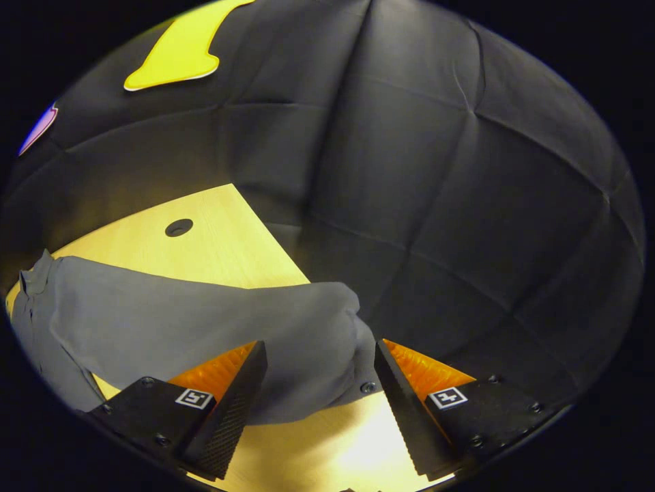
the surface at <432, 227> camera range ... 434 mm
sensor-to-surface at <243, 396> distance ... 76 mm
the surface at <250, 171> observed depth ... 535 mm
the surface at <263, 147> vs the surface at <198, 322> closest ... the surface at <198, 322>
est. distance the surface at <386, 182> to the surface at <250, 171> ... 357 mm
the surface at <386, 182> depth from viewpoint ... 471 mm
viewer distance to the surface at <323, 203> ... 606 mm
